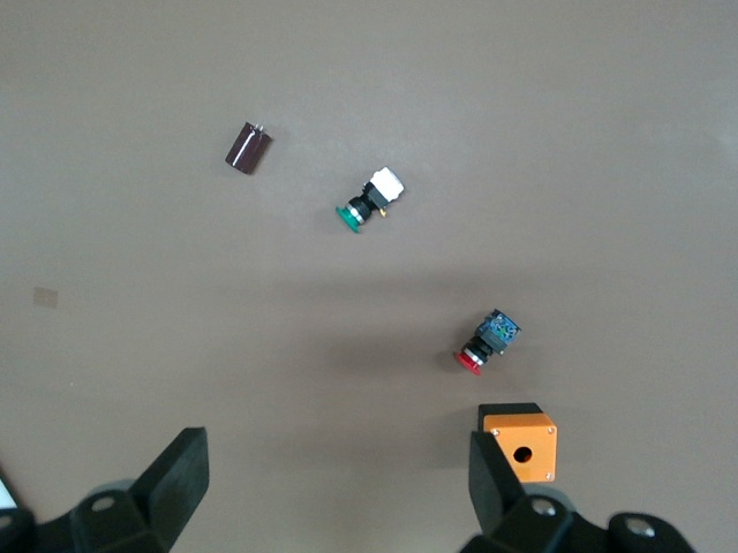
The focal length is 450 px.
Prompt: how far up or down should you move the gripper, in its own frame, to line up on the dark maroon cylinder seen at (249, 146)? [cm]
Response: The up/down move of the end effector in its own frame that lines it up with the dark maroon cylinder seen at (249, 146) is 16.7 cm up.

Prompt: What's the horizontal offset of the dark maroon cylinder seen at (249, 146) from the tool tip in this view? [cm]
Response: The horizontal offset in the image from the tool tip to the dark maroon cylinder seen at (249, 146) is 12.2 cm left.

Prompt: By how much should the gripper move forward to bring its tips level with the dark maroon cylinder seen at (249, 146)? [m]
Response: The dark maroon cylinder seen at (249, 146) lies ahead of the gripper tips, along the gripper axis, by 0.356 m.

